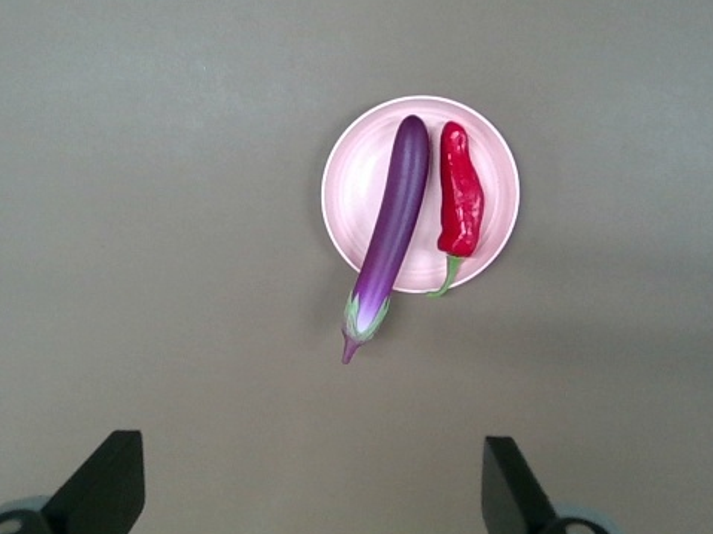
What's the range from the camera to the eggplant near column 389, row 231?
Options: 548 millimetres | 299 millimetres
548 millimetres
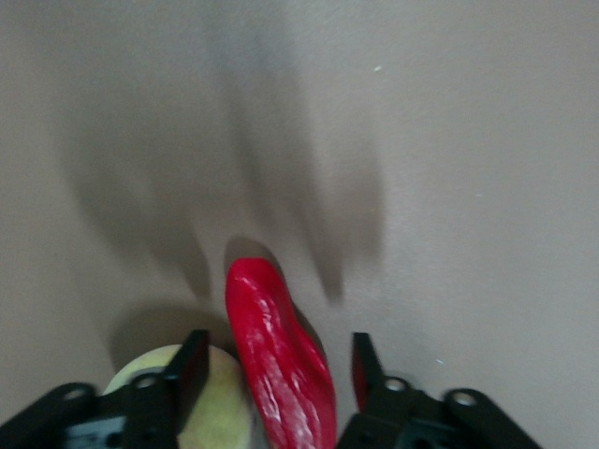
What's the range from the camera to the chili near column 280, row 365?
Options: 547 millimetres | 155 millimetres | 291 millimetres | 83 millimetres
155 millimetres
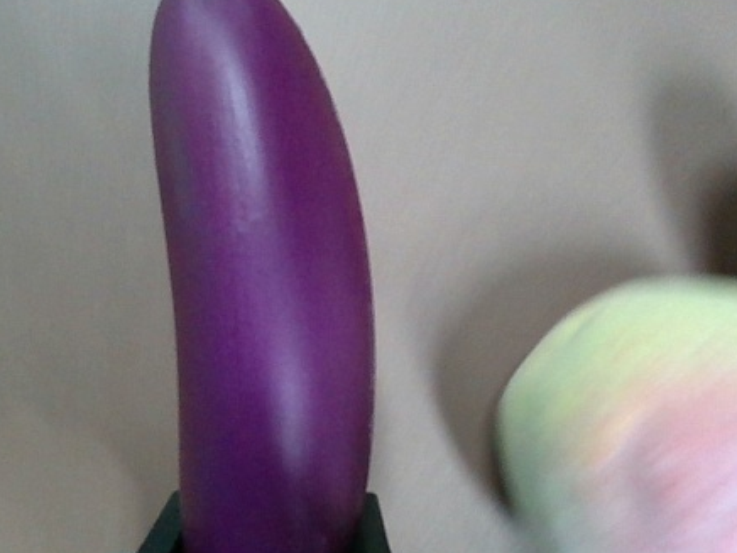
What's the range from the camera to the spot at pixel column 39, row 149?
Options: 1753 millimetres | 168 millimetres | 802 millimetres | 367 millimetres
168 millimetres
